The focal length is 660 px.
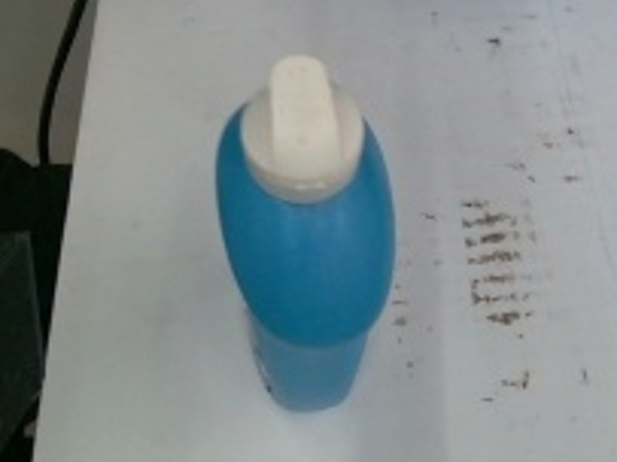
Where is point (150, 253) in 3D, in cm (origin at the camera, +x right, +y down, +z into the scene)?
(-8.7, 1.2, 36.2)

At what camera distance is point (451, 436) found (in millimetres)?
327

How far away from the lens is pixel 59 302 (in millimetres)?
350

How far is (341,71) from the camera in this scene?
41.1 centimetres

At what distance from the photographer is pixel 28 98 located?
118.5 cm

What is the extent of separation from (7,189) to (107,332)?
0.750 ft

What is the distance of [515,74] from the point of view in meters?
0.41

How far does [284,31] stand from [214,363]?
21.5 centimetres

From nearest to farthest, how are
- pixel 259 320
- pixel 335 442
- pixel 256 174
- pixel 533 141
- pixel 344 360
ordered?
pixel 256 174 → pixel 259 320 → pixel 344 360 → pixel 335 442 → pixel 533 141

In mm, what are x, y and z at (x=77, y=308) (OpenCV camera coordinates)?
(-124, 41, 349)

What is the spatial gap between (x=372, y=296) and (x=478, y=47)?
0.908 ft

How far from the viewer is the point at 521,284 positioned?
358 millimetres

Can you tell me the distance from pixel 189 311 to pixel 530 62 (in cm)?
25.8

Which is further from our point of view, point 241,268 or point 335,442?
point 335,442

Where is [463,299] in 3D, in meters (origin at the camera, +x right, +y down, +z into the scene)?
(0.082, 0.036, 0.355)

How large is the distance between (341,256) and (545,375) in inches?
7.90

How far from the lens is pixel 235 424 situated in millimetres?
327

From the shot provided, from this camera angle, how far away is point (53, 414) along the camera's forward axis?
0.33 metres

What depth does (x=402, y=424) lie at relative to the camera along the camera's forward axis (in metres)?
0.33

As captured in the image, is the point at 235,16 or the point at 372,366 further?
the point at 235,16

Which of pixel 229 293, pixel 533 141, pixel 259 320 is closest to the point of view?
pixel 259 320

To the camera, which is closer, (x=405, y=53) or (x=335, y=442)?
(x=335, y=442)

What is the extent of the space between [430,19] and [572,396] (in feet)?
0.80
